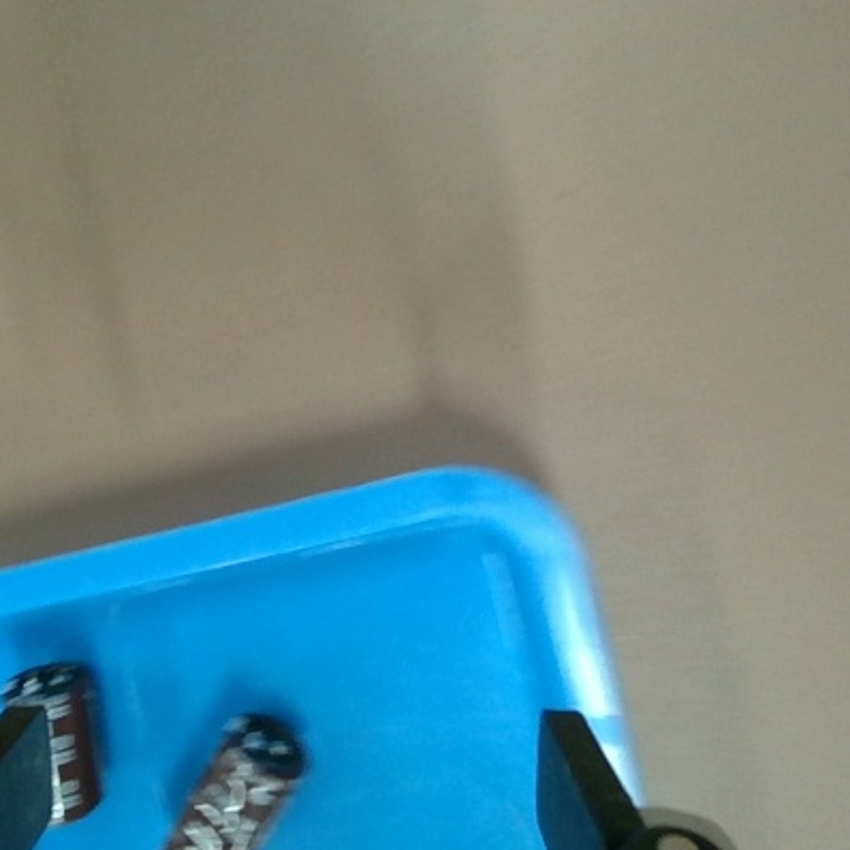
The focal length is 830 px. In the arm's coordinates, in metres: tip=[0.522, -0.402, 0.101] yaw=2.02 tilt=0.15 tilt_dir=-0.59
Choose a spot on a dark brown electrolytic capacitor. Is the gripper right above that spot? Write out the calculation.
Dark brown electrolytic capacitor: pixel (250, 776)
Going straight down, the gripper lands at: (359, 577)
Offset right in the picture ~ -0.034 m
Offset up in the picture ~ -0.061 m
Picture right, in the arm's axes = (cos(yaw), sin(yaw)) = (cos(2.02), sin(2.02)) = (-0.434, 0.901)
Picture up, in the arm's axes = (-sin(yaw), cos(yaw)) = (-0.901, -0.434)
Move = offset right * picture right + offset up * picture up = -0.034 * (-0.434, 0.901) + (-0.061) * (-0.901, -0.434) = (0.070, -0.004) m
Goal = tip + move = (0.522, -0.402) + (0.070, -0.004) = (0.592, -0.406) m
Length of the move = sqrt(0.070**2 + (-0.004)**2) = 0.070 m
Lined up (within 0.02 m)? 0.070 >= 0.02, so no
